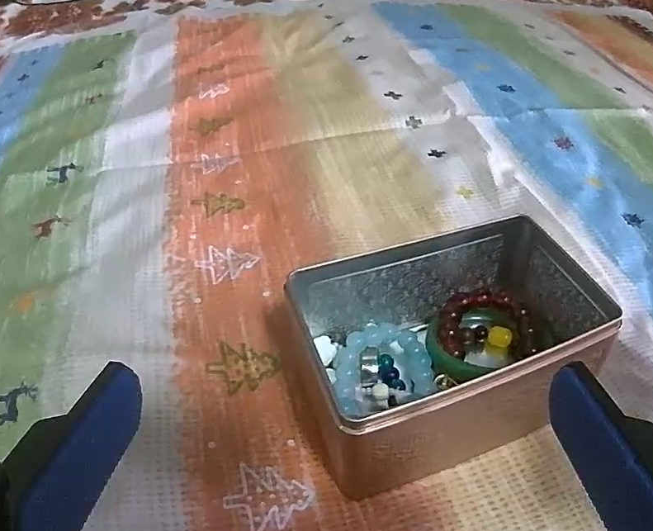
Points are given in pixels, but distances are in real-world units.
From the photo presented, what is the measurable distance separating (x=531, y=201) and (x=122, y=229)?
31.5 cm

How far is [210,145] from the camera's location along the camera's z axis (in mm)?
444

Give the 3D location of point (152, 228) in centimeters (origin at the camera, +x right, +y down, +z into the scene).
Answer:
(-12.8, -2.6, 35.6)

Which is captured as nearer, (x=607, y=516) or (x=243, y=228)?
(x=607, y=516)

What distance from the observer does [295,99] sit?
1.658 feet

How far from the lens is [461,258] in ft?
0.883

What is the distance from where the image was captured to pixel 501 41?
0.650 metres

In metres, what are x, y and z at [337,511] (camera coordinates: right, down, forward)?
(0.004, 0.113, 0.213)

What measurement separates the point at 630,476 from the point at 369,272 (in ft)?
0.620

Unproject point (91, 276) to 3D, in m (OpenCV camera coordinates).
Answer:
(-0.160, 0.009, 0.319)

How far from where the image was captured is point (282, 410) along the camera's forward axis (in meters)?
0.255

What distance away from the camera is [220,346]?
283 mm

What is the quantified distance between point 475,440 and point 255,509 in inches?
4.13

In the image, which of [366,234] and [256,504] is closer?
[256,504]

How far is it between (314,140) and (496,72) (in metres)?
0.277

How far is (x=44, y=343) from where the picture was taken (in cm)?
27.5

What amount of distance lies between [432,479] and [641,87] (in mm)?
622

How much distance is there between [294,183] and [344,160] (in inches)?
2.11

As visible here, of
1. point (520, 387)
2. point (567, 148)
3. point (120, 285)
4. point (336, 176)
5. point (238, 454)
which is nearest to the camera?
point (520, 387)

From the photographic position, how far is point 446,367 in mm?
257

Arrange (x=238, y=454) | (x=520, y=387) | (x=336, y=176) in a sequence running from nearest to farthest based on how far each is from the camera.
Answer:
(x=520, y=387) → (x=238, y=454) → (x=336, y=176)

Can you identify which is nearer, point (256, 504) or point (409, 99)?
point (256, 504)

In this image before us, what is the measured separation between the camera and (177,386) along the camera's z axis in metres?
0.259
